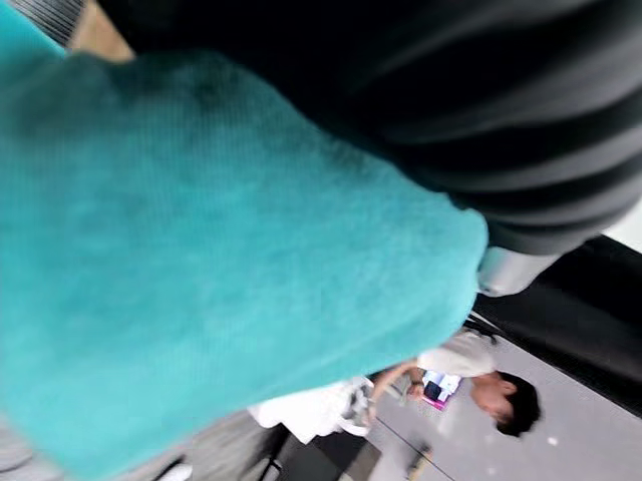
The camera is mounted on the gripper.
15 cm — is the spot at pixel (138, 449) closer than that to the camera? Yes.
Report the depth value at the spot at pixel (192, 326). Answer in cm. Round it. 7 cm.
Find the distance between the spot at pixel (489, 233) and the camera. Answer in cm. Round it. 9 cm.
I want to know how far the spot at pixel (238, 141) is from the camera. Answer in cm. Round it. 6 cm.
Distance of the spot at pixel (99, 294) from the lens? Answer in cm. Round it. 6 cm.
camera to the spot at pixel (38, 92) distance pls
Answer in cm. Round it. 6 cm.
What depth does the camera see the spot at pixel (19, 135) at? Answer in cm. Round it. 6 cm.
